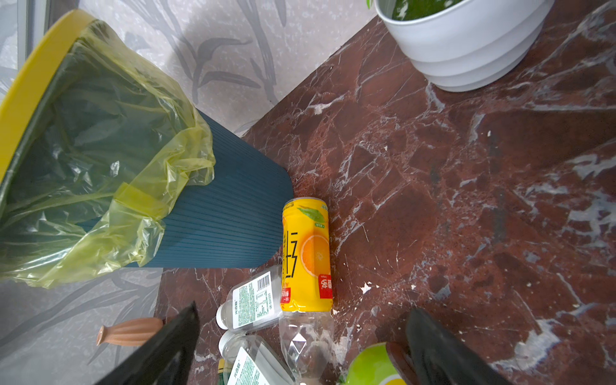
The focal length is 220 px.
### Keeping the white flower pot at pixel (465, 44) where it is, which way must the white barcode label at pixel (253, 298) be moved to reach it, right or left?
right

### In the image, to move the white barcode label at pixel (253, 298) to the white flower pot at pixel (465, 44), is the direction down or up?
up

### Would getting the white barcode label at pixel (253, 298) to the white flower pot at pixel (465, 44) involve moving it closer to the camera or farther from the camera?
closer

